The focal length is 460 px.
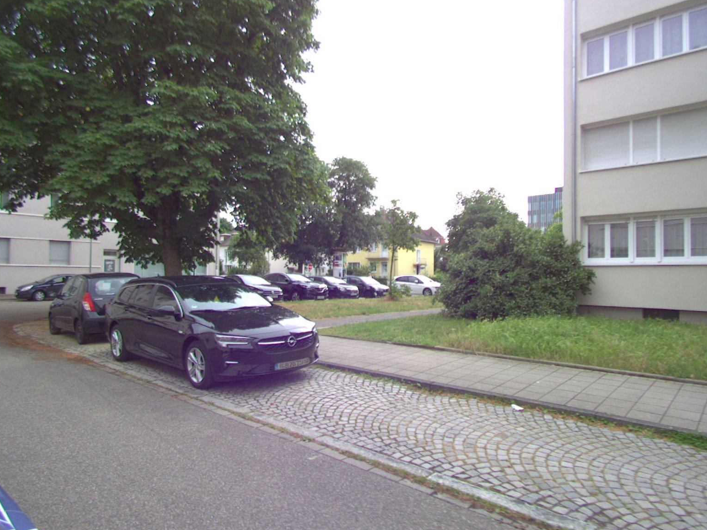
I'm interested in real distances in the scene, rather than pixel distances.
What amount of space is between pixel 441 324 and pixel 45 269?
88.2ft

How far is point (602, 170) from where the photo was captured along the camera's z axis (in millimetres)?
13475

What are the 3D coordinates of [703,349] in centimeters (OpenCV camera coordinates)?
(498, 117, 653)

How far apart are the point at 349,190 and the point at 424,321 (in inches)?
1510

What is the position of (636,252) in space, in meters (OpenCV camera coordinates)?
(8.14, -0.34, 13.16)

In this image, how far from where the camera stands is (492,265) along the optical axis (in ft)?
44.9

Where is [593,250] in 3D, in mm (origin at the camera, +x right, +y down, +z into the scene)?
(7472, -442, 14289)

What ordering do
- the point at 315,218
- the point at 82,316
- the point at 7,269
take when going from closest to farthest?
the point at 82,316
the point at 7,269
the point at 315,218

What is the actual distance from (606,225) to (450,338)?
24.4 ft

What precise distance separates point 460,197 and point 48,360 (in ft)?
91.6

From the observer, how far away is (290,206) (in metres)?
18.0

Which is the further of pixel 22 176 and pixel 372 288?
pixel 372 288

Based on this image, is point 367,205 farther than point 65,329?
Yes

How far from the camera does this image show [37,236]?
28.1m

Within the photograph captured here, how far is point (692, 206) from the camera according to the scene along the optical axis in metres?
12.0

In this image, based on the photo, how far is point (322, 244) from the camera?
159 feet

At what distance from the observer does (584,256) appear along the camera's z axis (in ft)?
45.9

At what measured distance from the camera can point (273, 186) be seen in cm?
1779

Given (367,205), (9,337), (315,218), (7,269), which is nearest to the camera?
(9,337)

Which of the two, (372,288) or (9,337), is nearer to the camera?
(9,337)

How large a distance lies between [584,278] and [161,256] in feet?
48.4

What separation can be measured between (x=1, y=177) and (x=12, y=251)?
40.2 feet

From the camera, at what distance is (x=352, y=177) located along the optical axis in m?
47.5
